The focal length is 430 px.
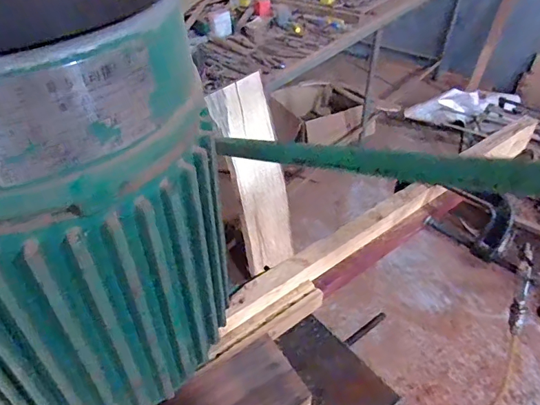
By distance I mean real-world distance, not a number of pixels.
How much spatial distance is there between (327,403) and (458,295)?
1.367 meters

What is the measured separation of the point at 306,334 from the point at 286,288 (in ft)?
0.243

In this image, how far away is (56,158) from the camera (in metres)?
0.169

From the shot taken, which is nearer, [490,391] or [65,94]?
[65,94]

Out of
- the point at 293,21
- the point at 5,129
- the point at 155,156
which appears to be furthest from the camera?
the point at 293,21

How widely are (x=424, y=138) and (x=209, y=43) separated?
1.398 metres

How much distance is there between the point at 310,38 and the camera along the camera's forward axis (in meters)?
1.780

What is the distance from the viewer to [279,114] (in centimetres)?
236.6

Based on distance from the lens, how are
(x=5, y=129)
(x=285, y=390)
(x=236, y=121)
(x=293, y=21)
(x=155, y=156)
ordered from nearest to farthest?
(x=5, y=129)
(x=155, y=156)
(x=285, y=390)
(x=236, y=121)
(x=293, y=21)

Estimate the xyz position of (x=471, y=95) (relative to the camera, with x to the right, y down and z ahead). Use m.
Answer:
(1.158, -0.616, 2.521)

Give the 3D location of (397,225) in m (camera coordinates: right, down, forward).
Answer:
(0.207, 0.037, 0.707)

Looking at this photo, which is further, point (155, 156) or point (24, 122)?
point (155, 156)

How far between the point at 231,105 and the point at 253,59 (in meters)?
0.310

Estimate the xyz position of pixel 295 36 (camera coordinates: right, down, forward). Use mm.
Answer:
(105, -698, 1821)

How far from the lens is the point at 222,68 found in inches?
59.98

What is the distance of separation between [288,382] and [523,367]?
1328 millimetres

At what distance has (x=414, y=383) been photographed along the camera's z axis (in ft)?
4.775

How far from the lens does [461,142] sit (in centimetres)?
241.1

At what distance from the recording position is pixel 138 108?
0.188 meters

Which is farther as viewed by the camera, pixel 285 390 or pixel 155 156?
pixel 285 390

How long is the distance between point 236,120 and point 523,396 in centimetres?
128.1

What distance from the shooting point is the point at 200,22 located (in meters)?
1.755

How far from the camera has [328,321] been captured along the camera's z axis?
1.662 metres
